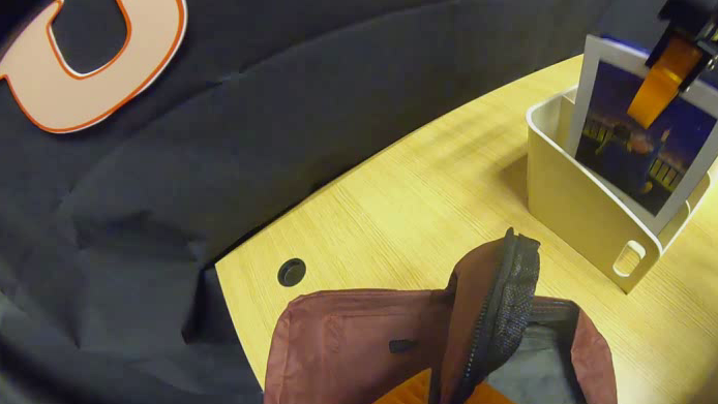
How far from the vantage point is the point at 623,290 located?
0.338 m

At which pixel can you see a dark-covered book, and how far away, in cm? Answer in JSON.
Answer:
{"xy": [645, 140], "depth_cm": 24.9}

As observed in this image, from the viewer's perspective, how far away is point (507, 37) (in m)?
0.545

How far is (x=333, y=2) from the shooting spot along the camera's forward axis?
36.9cm

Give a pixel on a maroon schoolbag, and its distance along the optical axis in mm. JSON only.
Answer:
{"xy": [339, 351], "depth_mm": 339}

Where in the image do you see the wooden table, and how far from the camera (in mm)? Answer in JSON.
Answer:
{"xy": [417, 196], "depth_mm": 583}

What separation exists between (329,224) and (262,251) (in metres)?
0.151

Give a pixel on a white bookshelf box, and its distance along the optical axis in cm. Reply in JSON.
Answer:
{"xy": [582, 207], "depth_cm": 34.7}

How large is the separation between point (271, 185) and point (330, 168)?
0.120m

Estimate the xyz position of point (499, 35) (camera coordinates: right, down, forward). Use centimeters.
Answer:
(24.6, -38.6, 53.6)

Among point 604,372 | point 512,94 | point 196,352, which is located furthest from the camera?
point 512,94

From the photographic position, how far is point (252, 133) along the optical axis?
0.487 metres

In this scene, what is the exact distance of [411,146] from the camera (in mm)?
680

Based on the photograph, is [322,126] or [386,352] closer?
[386,352]

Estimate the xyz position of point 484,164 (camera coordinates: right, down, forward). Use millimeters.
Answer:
(230, -83, 581)

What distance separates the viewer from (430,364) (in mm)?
302

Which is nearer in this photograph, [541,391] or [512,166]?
[541,391]

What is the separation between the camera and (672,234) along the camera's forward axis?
0.281m

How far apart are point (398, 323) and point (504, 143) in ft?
1.511

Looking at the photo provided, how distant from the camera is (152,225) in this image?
509 millimetres

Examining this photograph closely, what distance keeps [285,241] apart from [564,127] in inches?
20.81
